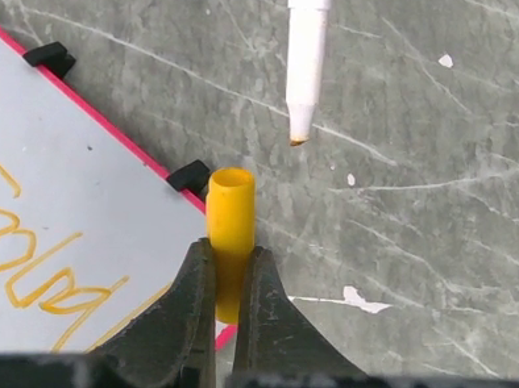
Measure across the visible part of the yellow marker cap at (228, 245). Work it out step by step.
Real span ≈ 1.0 cm
Edge pixels: (211, 246), (255, 245)
Apparent span = sqrt((255 - 211)^2 + (246 - 245)^2) = 44 px
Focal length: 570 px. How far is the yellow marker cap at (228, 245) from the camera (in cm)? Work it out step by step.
Distance from the camera = focal length * real span / apparent span = 570 * 1.0 / 44 = 13.0 cm
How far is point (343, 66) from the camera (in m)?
0.411
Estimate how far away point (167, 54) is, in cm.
44.1
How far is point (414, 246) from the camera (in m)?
0.383
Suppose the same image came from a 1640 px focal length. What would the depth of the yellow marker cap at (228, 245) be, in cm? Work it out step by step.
Distance from the camera = focal length * real span / apparent span = 1640 * 1.0 / 44 = 37.3 cm
